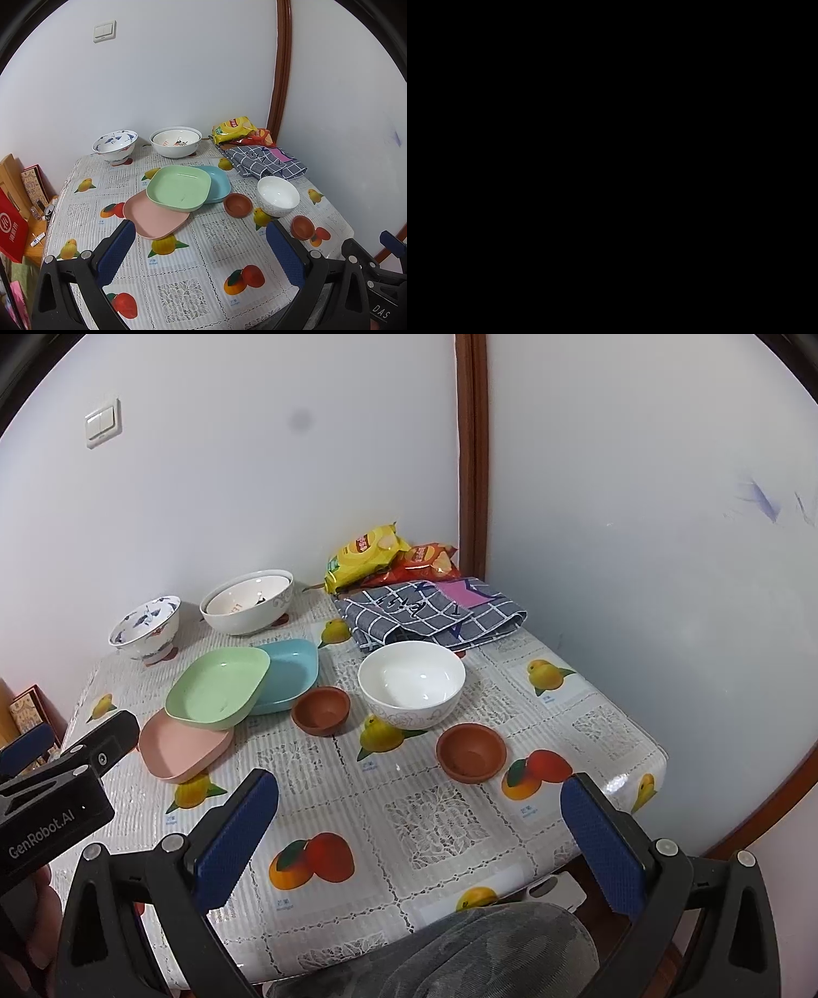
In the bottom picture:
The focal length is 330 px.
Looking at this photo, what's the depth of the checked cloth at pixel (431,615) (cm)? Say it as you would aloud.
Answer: fifty-four centimetres
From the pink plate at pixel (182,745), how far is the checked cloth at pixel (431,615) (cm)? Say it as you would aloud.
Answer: forty-two centimetres
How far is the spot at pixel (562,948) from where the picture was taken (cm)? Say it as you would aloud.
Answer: fourteen centimetres
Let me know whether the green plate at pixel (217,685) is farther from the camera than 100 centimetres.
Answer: no
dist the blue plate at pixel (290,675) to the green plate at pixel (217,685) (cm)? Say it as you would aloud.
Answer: eleven centimetres
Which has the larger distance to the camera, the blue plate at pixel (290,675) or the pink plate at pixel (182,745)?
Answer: the blue plate
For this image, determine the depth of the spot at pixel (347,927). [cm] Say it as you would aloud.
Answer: twenty-one centimetres
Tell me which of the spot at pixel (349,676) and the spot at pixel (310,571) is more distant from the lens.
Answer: the spot at pixel (310,571)
